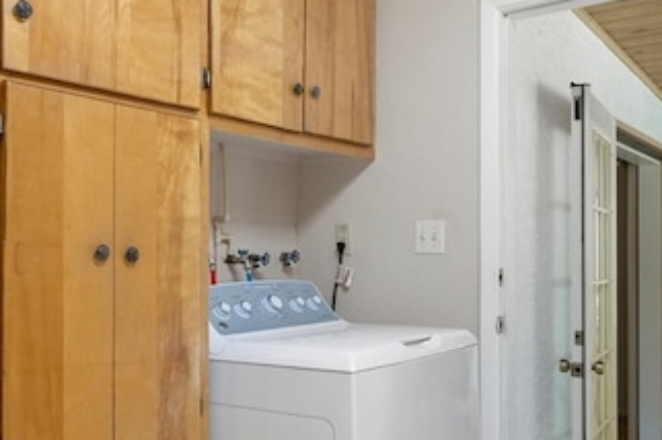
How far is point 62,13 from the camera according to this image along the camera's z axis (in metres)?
1.57

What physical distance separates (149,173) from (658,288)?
3.92m

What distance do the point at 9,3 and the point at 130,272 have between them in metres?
0.64

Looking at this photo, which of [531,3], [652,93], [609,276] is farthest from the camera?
[652,93]

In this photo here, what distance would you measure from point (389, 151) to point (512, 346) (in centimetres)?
83

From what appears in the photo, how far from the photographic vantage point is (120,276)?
5.38 ft

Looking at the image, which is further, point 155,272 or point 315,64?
point 315,64

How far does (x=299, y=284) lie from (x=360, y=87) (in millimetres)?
749

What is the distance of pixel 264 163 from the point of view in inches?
104

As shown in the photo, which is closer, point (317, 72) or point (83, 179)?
point (83, 179)

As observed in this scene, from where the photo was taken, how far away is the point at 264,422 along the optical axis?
1815 mm

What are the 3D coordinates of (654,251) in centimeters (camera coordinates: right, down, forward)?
(222, 22, 456)

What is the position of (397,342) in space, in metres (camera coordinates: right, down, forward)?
(0.18, 0.34, 1.84)

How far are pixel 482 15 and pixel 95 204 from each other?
144 cm

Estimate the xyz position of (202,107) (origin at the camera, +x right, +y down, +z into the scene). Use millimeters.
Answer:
(-354, -306, 1915)

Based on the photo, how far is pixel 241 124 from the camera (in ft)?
6.70

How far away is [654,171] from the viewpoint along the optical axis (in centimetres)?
465

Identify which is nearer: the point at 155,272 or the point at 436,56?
the point at 155,272

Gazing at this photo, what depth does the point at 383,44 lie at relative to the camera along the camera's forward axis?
8.43 feet

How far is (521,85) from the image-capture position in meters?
2.50

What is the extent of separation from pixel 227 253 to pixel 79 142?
0.92 metres

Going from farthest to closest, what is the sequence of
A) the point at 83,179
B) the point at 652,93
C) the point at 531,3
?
the point at 652,93, the point at 531,3, the point at 83,179

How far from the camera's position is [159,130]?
177 centimetres
